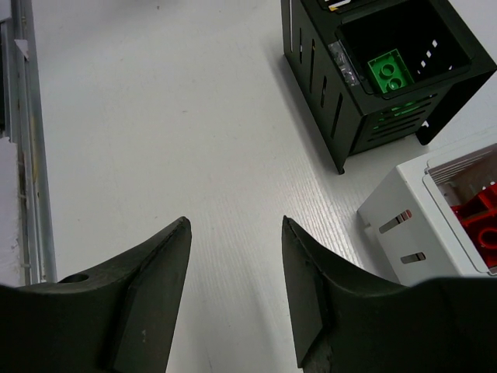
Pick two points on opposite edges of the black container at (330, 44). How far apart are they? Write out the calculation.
Actual size ≈ 16.3 cm
Edge pixels: (304, 94), (463, 22)
Size in the image = √((463 − 304)² + (94 − 22)²) = 175 px
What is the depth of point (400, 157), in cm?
34.5
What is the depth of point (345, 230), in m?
0.330
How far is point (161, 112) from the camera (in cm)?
41.0
